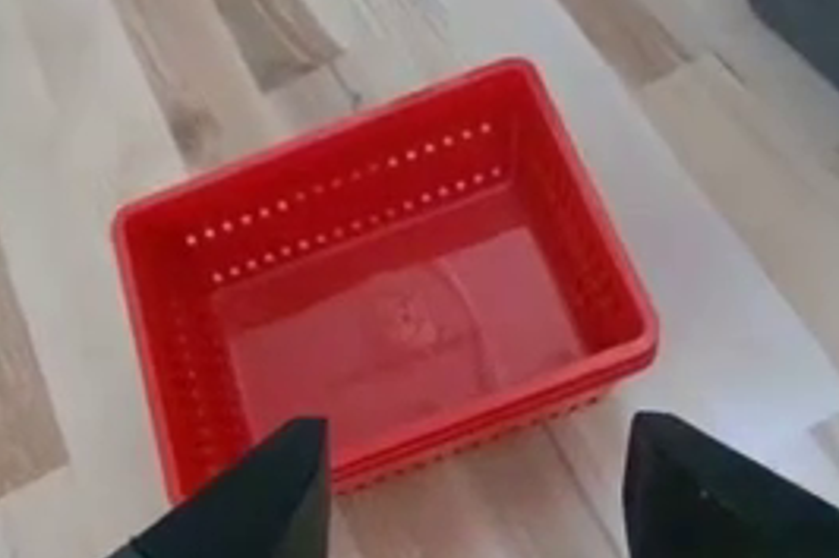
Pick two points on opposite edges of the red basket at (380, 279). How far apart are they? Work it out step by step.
True size ≈ 11.8 cm
Opposite edges: (309, 133), (431, 455)
Apparent size = √((431 - 309)² + (455 - 133)²) = 344 px
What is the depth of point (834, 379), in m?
0.358
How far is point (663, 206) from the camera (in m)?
0.397
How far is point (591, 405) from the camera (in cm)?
37.0
